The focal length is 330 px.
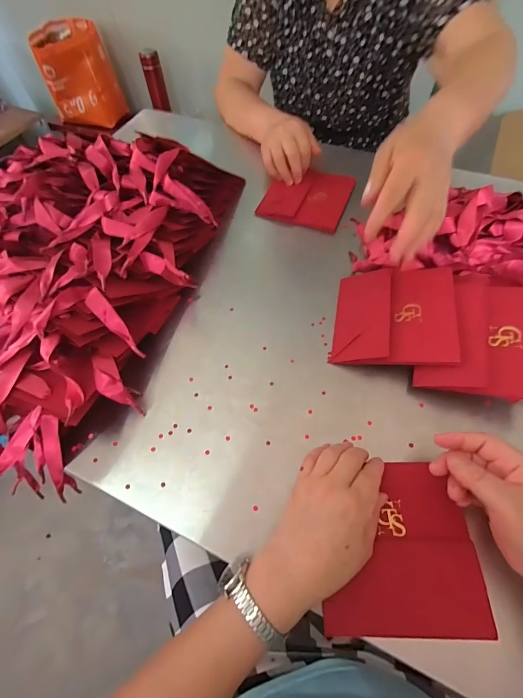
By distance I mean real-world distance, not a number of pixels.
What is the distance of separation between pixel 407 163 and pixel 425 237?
0.076 m

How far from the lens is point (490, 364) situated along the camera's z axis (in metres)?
0.350

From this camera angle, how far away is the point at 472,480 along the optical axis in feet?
0.910

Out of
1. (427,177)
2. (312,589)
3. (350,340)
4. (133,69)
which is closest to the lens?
(312,589)

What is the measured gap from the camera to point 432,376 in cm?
37.2

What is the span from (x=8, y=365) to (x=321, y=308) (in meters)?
0.379

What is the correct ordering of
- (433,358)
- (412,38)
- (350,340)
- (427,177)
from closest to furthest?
(427,177), (433,358), (350,340), (412,38)

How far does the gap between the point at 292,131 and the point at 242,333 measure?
356 millimetres

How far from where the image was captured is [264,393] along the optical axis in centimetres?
39.5

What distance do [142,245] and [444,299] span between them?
0.381 m

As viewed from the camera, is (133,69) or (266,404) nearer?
(266,404)

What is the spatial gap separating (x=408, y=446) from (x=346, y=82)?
736mm

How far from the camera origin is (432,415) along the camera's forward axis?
0.372 metres

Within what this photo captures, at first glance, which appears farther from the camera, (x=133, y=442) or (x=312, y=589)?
(x=133, y=442)

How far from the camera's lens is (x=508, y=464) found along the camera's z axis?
10.85 inches

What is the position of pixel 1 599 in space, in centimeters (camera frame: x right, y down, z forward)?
(-74.8, 71.8, 94.3)

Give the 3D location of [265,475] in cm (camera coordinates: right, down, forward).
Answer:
(0.5, 13.4, 34.9)

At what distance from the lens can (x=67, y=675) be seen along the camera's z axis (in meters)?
0.923

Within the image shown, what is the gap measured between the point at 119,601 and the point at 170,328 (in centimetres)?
96.0

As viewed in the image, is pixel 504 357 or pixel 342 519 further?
pixel 504 357

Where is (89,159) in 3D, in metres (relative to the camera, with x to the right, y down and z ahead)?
(-0.262, -0.288, 0.499)

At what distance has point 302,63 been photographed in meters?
0.695

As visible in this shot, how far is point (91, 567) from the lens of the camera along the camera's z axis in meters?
0.995
